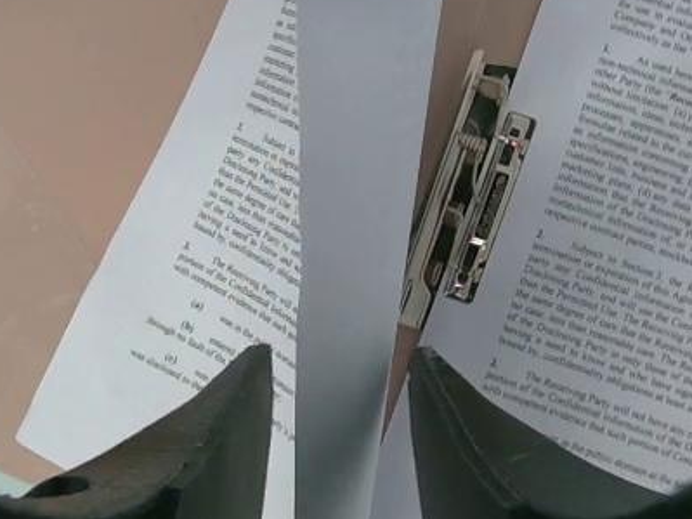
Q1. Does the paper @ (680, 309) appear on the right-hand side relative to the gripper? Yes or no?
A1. yes

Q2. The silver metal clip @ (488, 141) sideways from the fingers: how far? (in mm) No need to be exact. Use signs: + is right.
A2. +50

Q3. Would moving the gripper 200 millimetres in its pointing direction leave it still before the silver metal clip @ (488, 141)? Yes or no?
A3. no

